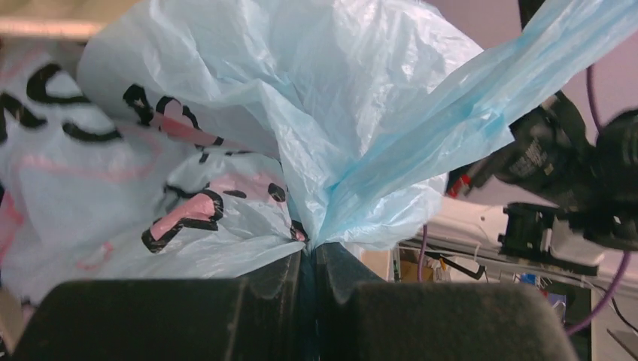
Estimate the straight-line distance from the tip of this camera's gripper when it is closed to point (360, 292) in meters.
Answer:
0.12

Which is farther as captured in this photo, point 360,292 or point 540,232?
point 540,232

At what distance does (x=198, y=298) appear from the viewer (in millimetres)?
33

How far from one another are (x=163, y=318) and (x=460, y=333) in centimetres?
2.9

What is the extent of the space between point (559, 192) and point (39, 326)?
316 millimetres

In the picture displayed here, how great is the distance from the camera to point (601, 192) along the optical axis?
0.804 feet

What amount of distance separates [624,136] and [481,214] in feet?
1.07

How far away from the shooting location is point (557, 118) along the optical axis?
241 mm

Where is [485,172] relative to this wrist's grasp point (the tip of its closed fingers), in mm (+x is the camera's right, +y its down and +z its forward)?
(135, -26, 100)

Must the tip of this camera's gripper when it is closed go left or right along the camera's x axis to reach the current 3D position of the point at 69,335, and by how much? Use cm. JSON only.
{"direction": "left", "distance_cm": 2.1}

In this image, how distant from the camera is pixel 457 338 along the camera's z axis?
0.03 m

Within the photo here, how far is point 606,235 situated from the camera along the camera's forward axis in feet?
0.88

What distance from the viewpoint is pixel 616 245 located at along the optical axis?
0.883 ft

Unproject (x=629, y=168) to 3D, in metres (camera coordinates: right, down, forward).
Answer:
(0.208, -0.010, 0.212)

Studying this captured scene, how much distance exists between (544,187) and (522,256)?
0.29m

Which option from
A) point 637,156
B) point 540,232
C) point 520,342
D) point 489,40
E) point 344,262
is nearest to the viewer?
point 520,342

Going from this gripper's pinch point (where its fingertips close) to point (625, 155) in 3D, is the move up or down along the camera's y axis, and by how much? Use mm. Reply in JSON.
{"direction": "up", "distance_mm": 36}

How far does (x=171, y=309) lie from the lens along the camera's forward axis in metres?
0.03

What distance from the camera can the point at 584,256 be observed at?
1.435 feet

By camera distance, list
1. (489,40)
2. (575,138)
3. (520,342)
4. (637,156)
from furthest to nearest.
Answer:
(489,40)
(575,138)
(637,156)
(520,342)

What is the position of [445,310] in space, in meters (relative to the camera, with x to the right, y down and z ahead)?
(0.013, 0.012, 0.032)

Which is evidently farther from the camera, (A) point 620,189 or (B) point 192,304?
(A) point 620,189

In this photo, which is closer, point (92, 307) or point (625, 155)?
point (92, 307)

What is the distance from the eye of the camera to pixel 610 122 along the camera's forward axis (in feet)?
0.74

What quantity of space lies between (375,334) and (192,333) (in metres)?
0.02

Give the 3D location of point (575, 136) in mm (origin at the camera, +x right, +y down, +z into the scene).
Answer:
(197, -35, 241)

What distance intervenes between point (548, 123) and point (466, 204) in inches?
12.09
